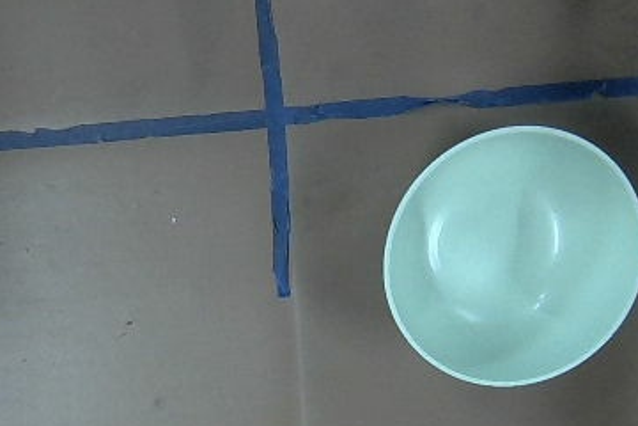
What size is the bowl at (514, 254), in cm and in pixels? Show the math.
Physical size ≈ 13.4 cm
Edge pixels: (419, 352), (611, 160)
Size in pixels = √((611 − 419)² + (352 − 160)²) = 272 px
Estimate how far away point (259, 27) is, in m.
0.433
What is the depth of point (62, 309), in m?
0.475
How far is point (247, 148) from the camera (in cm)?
45.1
